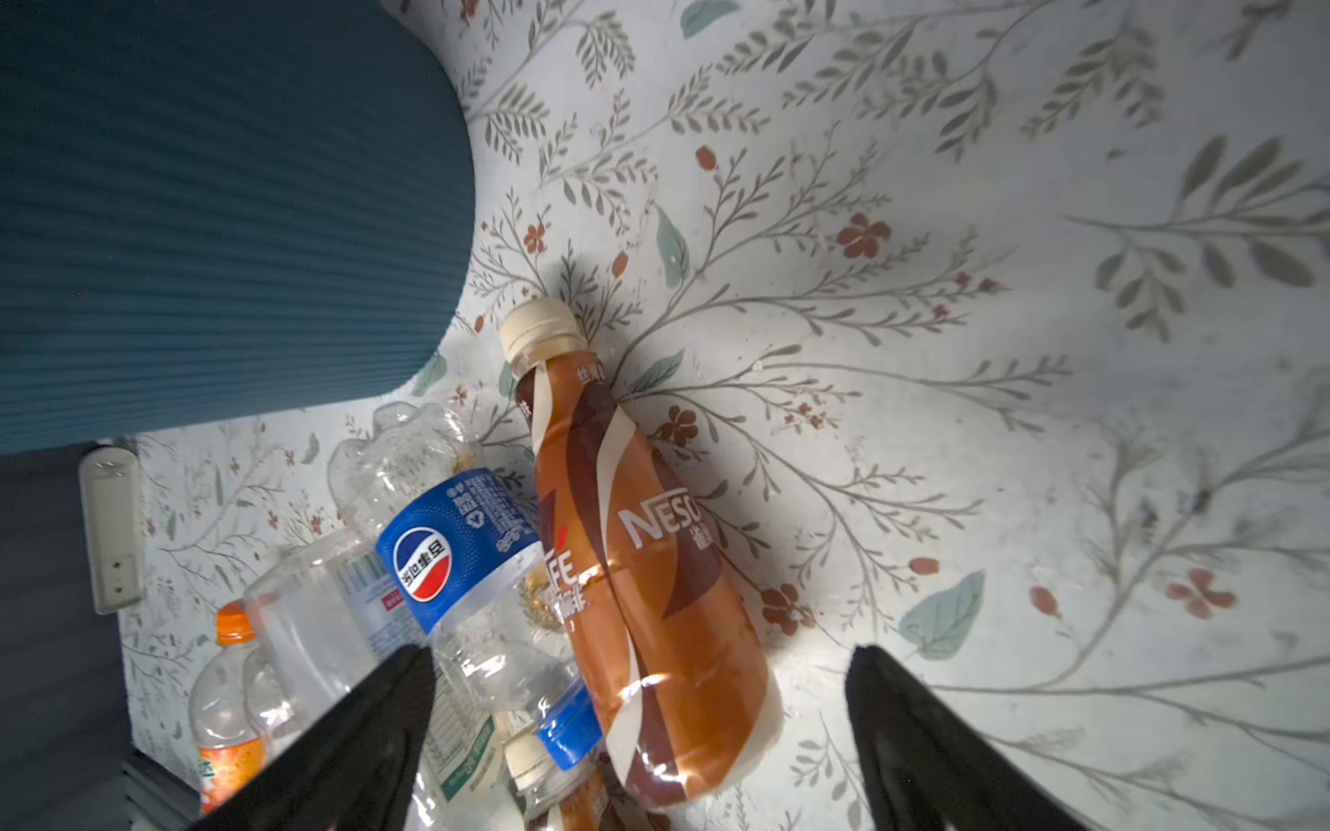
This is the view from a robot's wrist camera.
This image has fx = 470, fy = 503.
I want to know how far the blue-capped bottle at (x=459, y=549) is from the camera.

Maybe 184 mm.

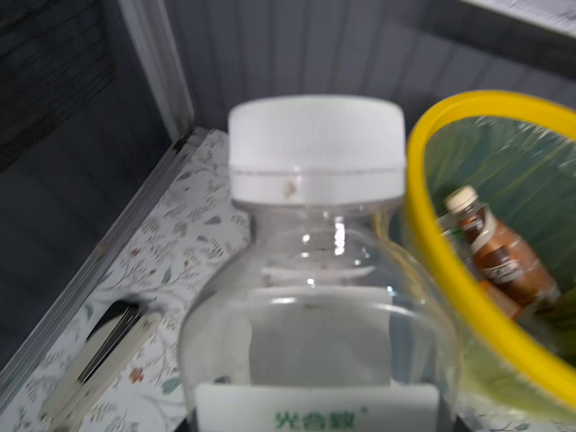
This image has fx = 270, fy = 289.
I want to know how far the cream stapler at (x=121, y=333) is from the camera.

Maybe 367 mm.

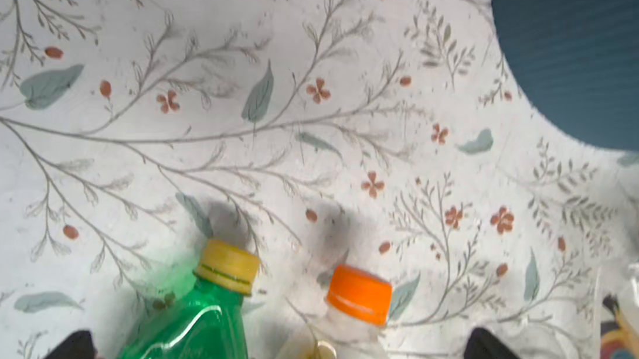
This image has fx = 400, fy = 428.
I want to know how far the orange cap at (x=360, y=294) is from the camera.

Maybe 190 mm.

